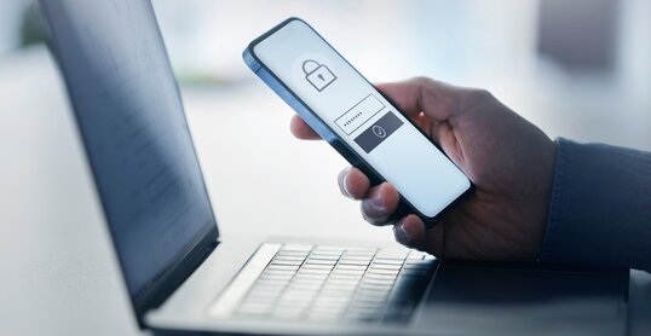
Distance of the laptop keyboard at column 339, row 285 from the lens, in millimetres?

811 mm or so.

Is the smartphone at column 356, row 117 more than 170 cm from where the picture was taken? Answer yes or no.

no

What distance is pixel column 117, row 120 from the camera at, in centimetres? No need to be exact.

Depth: 79 cm.

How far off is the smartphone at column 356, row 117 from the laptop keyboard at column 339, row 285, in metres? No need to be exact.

roughly 0.14 m

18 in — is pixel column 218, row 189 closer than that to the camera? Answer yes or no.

no

